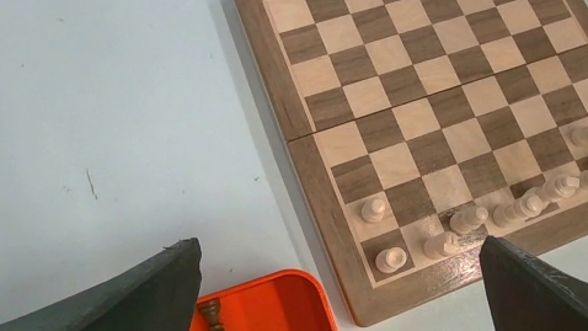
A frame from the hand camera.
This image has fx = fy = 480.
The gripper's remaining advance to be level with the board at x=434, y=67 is 9.2in.
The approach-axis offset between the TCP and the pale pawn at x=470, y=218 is 4.4in.
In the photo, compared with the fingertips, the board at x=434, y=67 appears higher.
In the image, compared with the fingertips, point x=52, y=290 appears lower.
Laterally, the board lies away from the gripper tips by 2.9in to the right.
